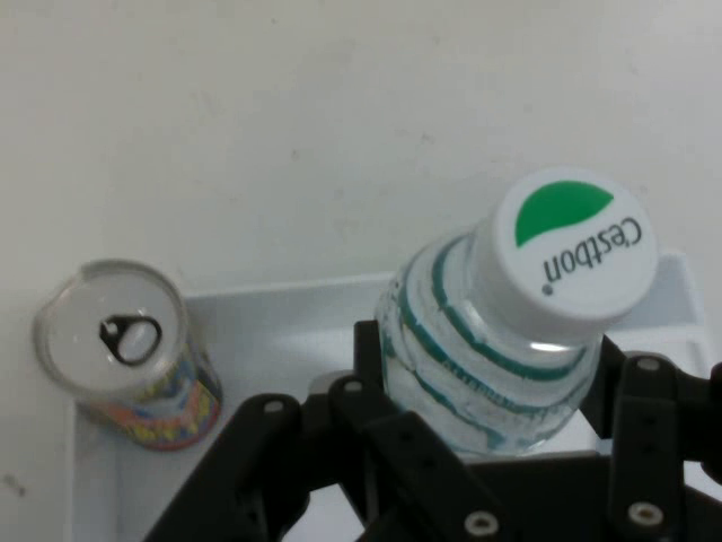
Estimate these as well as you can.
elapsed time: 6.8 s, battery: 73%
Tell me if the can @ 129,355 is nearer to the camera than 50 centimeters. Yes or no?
yes
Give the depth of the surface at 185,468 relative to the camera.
33.7 centimeters
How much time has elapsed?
The elapsed time is 6.8 s.
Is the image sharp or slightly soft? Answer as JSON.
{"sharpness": "slightly soft"}
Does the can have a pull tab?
Yes, a dark one.
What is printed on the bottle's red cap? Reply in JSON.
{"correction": "The cap is white, not red", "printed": "Cestbon and a green leaf shape"}
